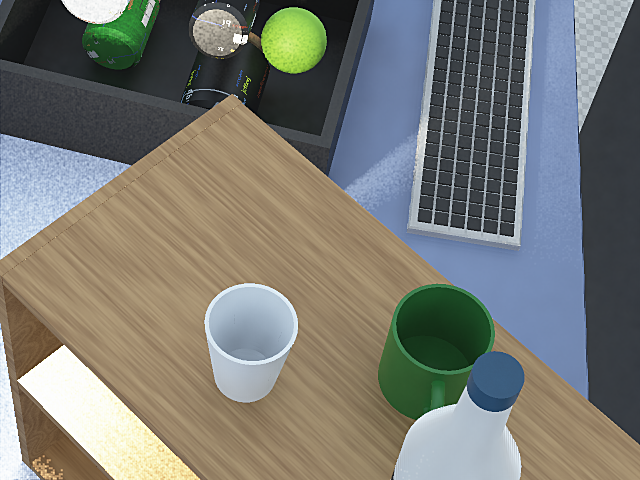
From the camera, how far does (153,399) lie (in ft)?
3.74

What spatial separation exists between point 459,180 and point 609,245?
507 mm

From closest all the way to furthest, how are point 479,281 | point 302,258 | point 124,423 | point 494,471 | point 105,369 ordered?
point 494,471
point 105,369
point 302,258
point 124,423
point 479,281

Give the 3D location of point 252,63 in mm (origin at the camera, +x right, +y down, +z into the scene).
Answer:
(-78, -203, 1705)

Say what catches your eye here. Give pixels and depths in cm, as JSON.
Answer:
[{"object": "keyboard", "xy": [474, 123], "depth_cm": 177.7}, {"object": "cup", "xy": [249, 337], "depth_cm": 115.6}]

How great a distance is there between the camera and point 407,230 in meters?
1.69

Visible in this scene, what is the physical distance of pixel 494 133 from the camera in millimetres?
1768

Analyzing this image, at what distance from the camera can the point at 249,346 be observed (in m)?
1.17

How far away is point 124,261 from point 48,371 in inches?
7.60

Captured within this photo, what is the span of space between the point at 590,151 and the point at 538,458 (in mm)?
1266

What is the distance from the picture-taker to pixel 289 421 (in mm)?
1141

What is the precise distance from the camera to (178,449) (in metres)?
1.12

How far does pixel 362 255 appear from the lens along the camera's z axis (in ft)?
4.04

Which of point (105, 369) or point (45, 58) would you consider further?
point (45, 58)

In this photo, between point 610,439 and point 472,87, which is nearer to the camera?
point 610,439

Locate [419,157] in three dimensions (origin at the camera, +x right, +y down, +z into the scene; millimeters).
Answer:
(117, -97, 1741)

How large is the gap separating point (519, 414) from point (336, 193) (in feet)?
0.81

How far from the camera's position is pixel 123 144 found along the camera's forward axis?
1.68 m
